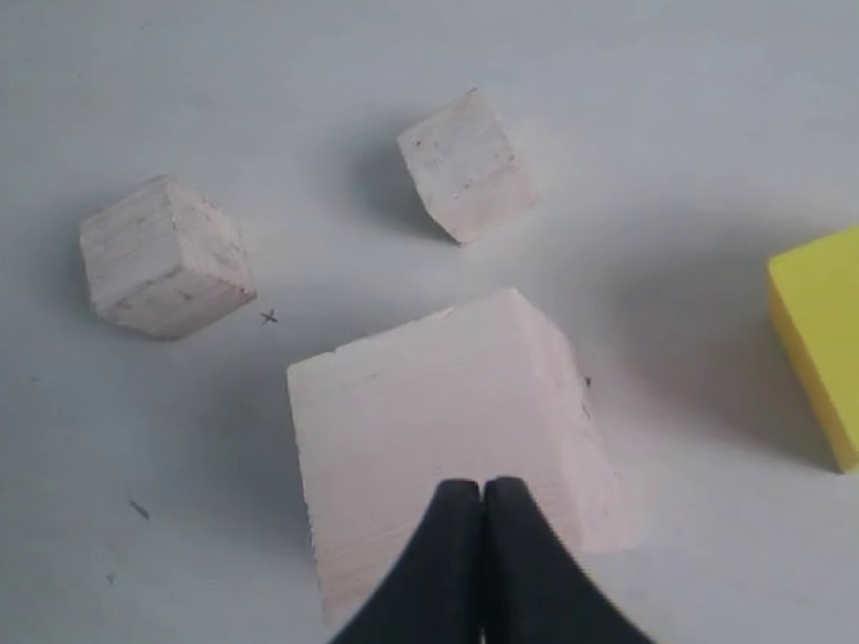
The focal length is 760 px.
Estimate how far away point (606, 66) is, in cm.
32.3
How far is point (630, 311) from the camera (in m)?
0.29
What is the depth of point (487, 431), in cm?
21.1
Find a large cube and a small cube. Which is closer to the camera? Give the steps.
Large cube: pixel (469, 392), depth ~ 21.6 cm
Small cube: pixel (165, 255), depth ~ 30.9 cm
Depths: 21.6 < 30.9
Answer: large cube
